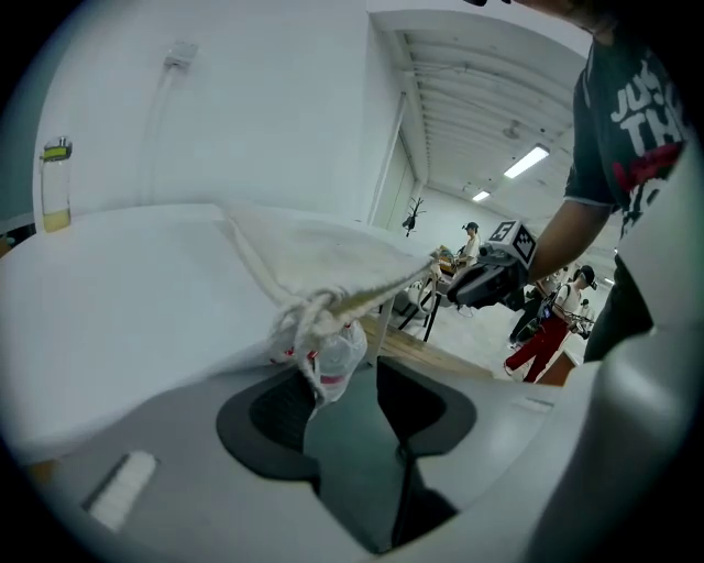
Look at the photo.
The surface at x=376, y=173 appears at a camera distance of 5.5 ft.
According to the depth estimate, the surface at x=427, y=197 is 16.5 ft from the camera.
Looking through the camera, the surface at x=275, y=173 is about 2.2 ft away.
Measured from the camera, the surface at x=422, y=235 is 17.0 ft away.
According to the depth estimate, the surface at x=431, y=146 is 9.3 ft from the camera.
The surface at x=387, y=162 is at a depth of 5.6 ft.
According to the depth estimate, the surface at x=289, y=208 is 2.7 ft from the camera.
